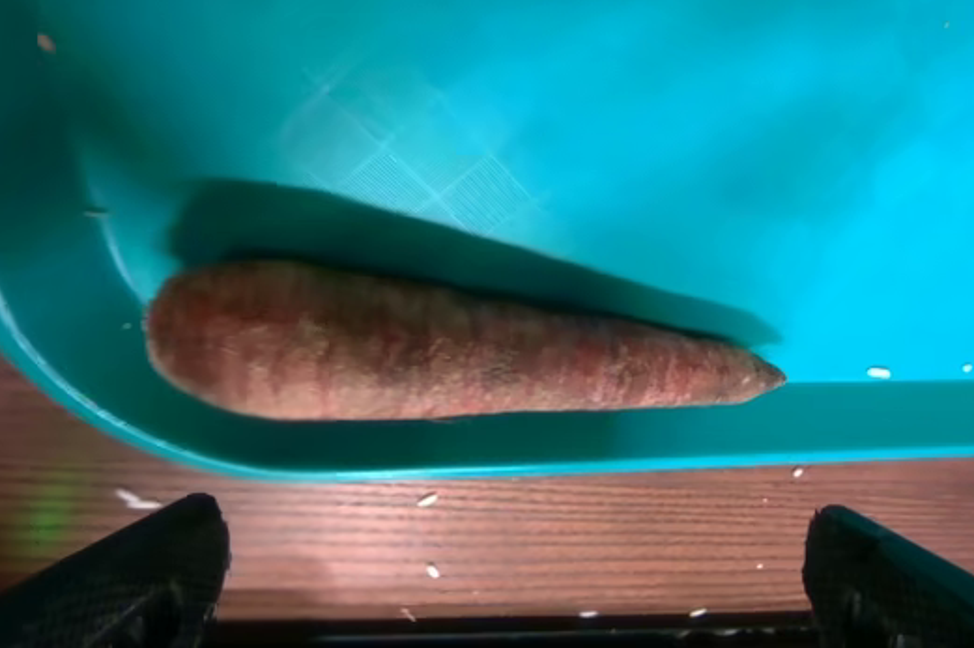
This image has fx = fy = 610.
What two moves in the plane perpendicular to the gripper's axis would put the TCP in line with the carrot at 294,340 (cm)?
3.4 cm to the left, then 2.6 cm up

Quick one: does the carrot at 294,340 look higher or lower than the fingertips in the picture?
higher

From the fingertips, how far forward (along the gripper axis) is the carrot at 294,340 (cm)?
1.3 cm

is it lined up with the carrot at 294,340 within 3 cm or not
nope

